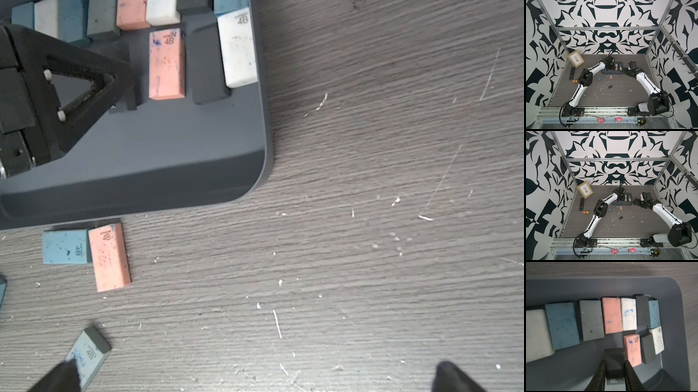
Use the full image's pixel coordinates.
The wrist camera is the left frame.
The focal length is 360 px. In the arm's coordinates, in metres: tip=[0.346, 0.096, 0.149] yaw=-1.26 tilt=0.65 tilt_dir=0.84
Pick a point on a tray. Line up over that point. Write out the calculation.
Tray: at (126, 171)
Going straight down, the gripper lands at: (346, 278)
Offset right in the picture ≈ -0.163 m
Offset up in the picture ≈ 0.066 m
Picture right, in the arm's axes = (cos(yaw), sin(yaw)) = (cos(-1.26), sin(-1.26)) = (0.306, -0.952)
Picture up, in the arm's axes = (-sin(yaw), cos(yaw)) = (0.952, 0.306)
Move = offset right · picture right + offset up · picture up = -0.163 · (0.306, -0.952) + 0.066 · (0.952, 0.306) = (0.013, 0.175) m
Goal = tip + move = (0.346, 0.096) + (0.013, 0.175) = (0.359, 0.271) m
Distance to move = √(0.013² + 0.175²) = 0.175 m
Lined up already (within 0.02 m)? 0.175 ≥ 0.02, so no
